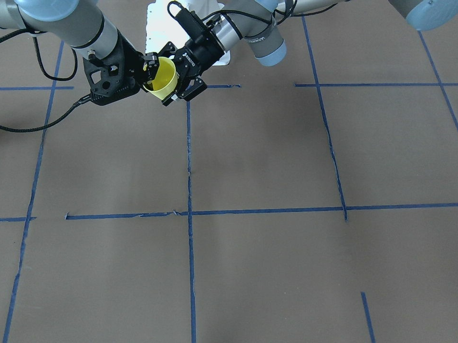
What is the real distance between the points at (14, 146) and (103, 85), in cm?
49.7
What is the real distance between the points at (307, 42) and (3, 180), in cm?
99.4
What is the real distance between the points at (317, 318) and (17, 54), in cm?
112.2
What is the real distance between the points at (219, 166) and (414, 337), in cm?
60.2
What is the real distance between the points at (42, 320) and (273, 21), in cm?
83.2
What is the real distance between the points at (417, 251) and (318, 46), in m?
0.684
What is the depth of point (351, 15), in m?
1.152
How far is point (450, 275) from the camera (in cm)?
79.8
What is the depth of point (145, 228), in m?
0.813
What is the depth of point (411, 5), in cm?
75.6
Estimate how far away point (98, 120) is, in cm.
93.4
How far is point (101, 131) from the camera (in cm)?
91.8
